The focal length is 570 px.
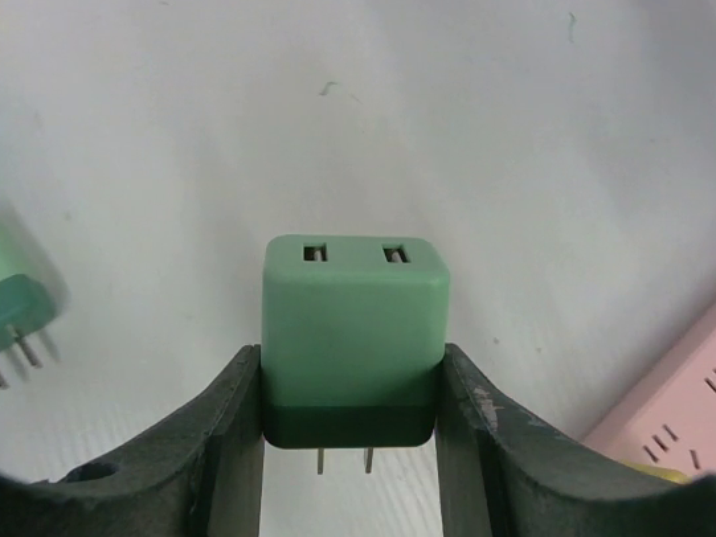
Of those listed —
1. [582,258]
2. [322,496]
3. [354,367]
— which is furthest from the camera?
[582,258]

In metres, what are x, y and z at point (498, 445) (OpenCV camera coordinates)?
(0.021, 0.026, 0.084)

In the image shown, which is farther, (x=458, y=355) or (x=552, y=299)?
(x=552, y=299)

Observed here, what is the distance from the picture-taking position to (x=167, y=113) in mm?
245

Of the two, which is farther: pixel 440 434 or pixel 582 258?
pixel 582 258

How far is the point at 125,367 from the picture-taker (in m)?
0.219

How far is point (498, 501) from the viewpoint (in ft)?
0.262

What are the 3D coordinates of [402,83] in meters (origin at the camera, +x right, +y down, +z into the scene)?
(0.021, -0.086, 0.271)

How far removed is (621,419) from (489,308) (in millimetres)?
70

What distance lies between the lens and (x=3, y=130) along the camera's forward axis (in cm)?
23.1

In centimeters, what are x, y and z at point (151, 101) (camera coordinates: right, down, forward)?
(-8.8, -7.1, 24.5)

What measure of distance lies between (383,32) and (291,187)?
0.091m

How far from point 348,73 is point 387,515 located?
194 mm

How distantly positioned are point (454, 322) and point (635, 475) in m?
0.178

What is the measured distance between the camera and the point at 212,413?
0.098m

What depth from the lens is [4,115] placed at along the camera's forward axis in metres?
0.232

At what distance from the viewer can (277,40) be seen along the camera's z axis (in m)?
0.263

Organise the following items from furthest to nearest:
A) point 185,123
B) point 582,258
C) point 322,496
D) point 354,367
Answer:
1. point 582,258
2. point 185,123
3. point 322,496
4. point 354,367

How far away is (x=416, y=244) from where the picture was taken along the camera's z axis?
0.131m

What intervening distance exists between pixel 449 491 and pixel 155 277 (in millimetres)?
153

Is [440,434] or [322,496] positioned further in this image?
[322,496]

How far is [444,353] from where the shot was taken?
0.126 metres

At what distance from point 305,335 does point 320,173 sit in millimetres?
145
